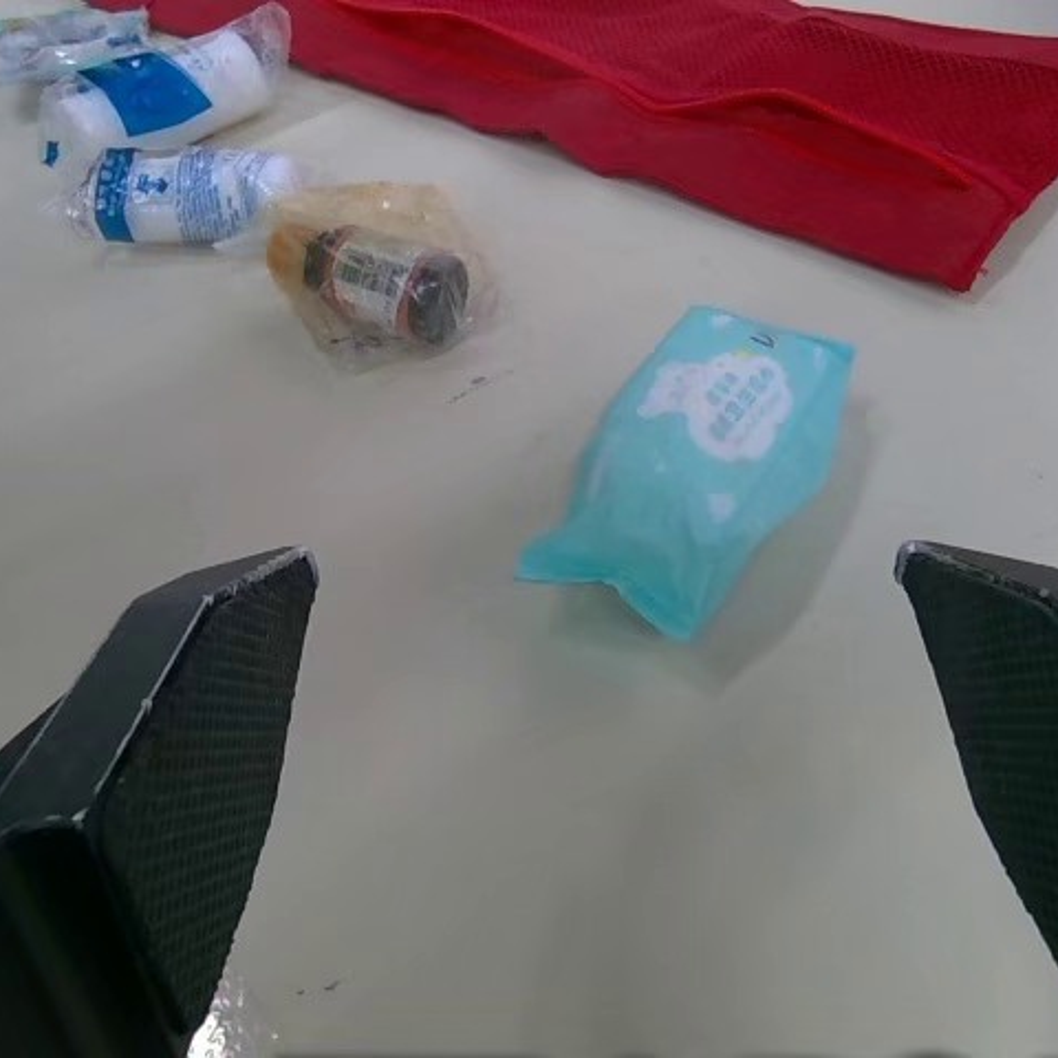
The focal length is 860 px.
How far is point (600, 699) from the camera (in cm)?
16.7
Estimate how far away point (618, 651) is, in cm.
17.4
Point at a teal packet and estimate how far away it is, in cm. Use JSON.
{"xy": [713, 446], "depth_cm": 17.8}
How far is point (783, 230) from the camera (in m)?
0.273
